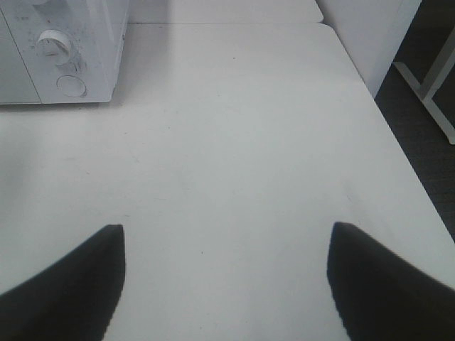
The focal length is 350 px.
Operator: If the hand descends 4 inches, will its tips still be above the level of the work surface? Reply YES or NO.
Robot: YES
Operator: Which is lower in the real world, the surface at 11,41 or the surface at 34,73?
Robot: surface at 34,73
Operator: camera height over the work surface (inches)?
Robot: 13.9
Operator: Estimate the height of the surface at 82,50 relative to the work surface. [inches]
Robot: 3.9
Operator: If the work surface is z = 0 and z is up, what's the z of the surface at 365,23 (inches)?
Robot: 2.5
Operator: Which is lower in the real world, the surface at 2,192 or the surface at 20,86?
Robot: surface at 2,192
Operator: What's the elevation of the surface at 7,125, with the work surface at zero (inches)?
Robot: 0.0
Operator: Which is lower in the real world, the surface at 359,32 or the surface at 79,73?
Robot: surface at 359,32
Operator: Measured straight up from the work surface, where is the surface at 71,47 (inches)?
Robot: 4.2
